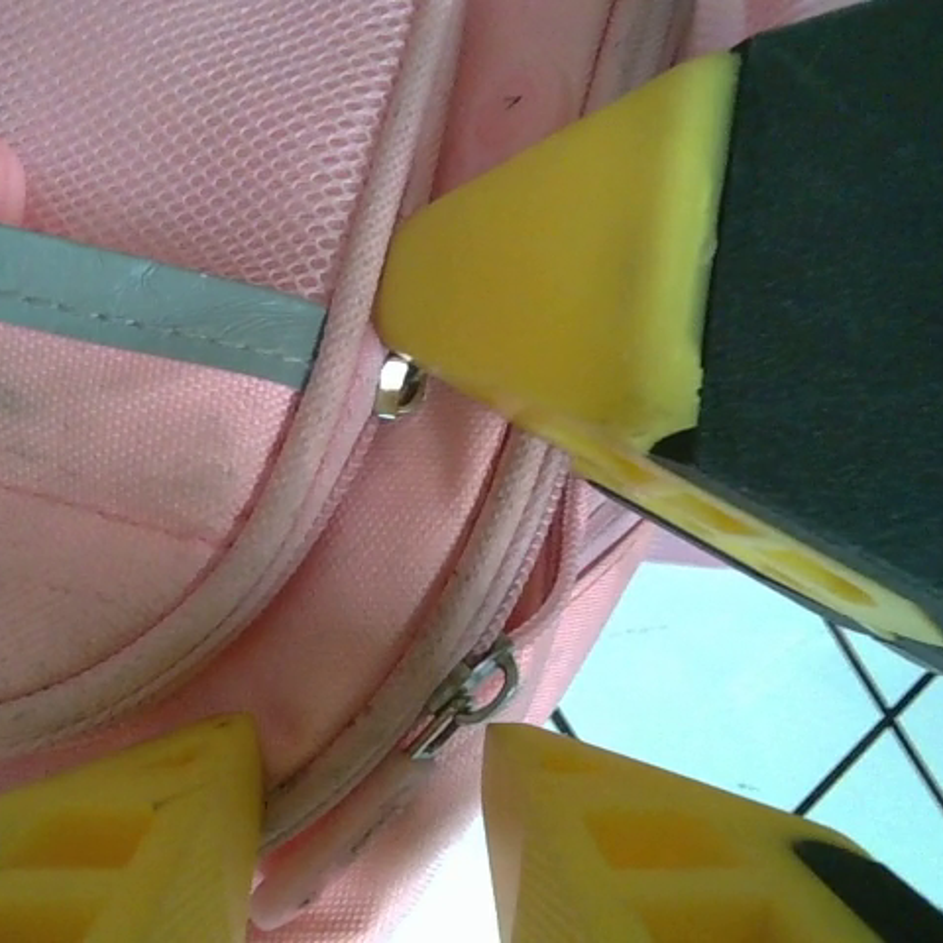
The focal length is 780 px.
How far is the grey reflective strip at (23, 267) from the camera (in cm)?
8.4
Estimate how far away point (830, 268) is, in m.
0.058
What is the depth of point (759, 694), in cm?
24.3
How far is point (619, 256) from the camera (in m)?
0.063
